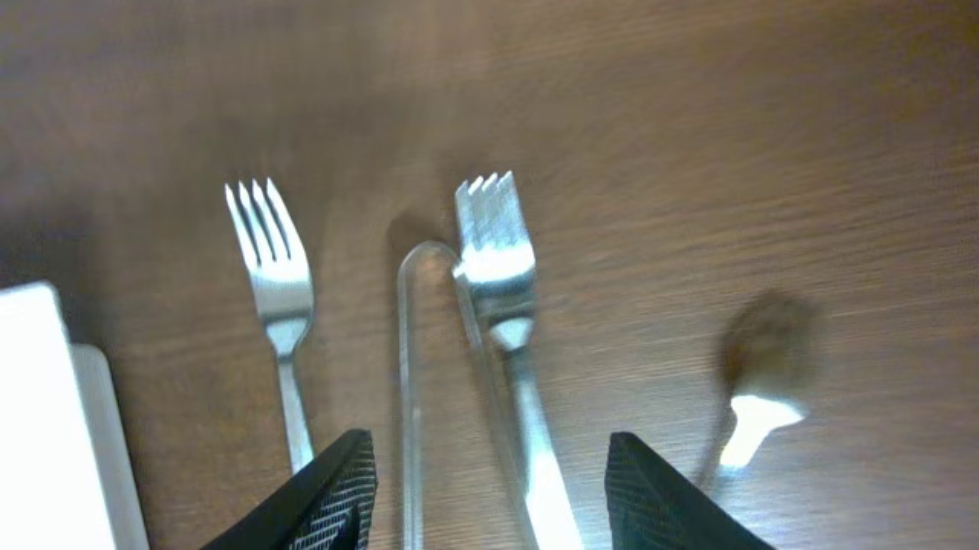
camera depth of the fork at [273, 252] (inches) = 8.2
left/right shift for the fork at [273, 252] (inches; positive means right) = -3.6
